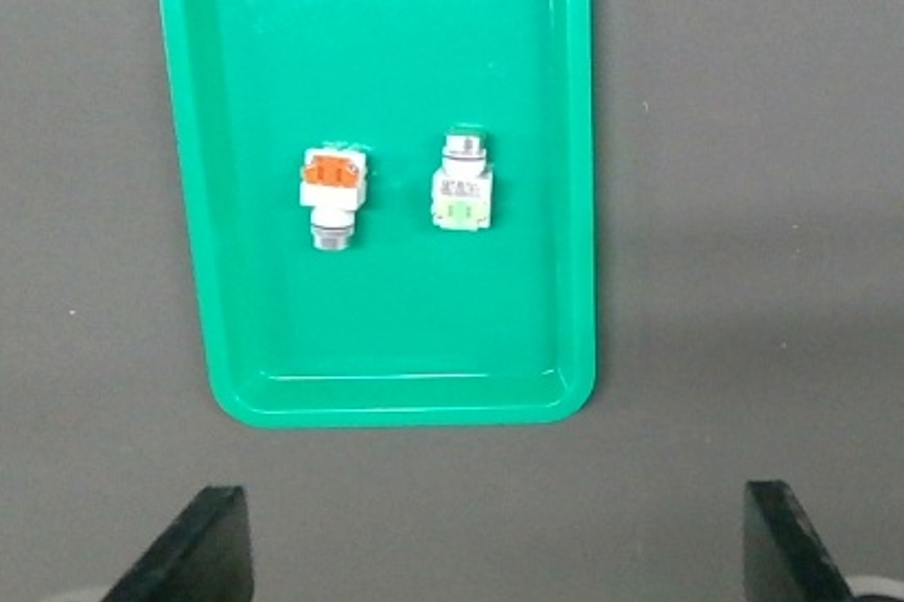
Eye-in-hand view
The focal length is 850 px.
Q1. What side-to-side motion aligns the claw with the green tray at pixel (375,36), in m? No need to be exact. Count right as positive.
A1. -0.11

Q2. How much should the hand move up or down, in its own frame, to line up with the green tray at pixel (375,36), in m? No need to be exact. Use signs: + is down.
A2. -0.15

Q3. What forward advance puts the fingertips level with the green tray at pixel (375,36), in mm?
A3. 399

